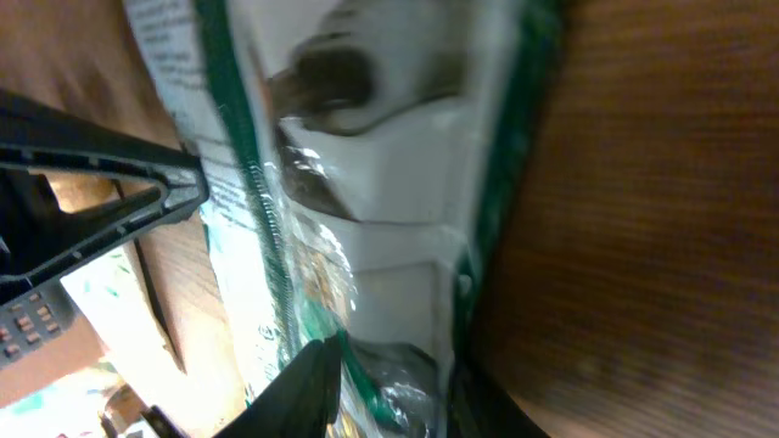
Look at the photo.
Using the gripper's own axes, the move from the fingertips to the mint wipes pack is 0.01 m to the left, 0.06 m up and 0.01 m forward.
